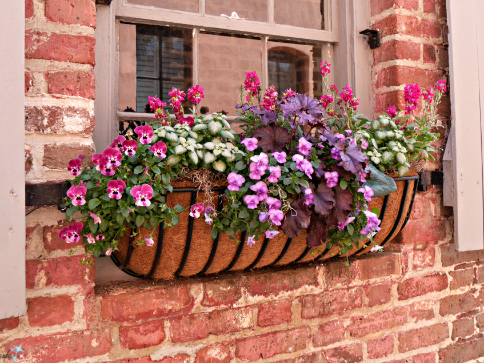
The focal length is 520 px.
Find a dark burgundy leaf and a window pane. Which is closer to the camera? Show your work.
Dark burgundy leaf: pixel (272, 138), depth ≈ 114.5 cm
Window pane: pixel (152, 63), depth ≈ 137.2 cm
Depths: 114.5 < 137.2
Answer: dark burgundy leaf
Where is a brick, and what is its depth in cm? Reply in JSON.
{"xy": [145, 303], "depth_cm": 119.7}
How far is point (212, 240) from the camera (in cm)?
114.9
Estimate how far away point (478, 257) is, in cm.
162.9
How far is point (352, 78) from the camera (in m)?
1.556
